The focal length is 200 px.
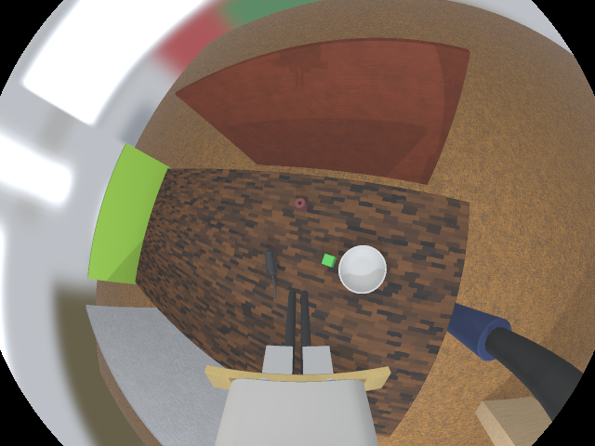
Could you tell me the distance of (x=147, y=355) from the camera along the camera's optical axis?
0.44 meters

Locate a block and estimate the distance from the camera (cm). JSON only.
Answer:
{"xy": [328, 260], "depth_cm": 37.4}

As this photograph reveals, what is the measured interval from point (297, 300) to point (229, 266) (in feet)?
0.66

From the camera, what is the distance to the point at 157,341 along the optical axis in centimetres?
55.2

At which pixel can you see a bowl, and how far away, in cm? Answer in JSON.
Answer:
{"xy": [362, 269], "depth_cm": 36.2}

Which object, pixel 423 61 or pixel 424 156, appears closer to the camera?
pixel 423 61

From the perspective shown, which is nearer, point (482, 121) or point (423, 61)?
point (423, 61)

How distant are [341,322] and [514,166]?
1.38 meters

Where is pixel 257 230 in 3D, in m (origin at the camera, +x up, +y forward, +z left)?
(-0.019, 0.479, 0.098)

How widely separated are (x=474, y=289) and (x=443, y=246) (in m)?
0.75

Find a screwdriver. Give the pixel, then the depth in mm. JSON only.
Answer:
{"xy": [271, 267], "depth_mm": 415}

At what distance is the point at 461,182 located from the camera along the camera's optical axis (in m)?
0.82

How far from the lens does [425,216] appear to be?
13.39 inches

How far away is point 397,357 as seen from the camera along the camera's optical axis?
0.29m

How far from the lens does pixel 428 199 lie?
1.131 ft

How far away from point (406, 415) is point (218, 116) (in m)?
1.85

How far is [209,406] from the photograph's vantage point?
359mm

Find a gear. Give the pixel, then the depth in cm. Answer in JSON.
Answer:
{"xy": [301, 204], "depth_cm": 42.5}

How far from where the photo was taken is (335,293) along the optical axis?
1.225 ft

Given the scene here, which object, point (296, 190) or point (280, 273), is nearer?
point (280, 273)

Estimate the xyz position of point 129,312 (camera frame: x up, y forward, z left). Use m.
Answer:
(-0.408, 0.624, 0.762)
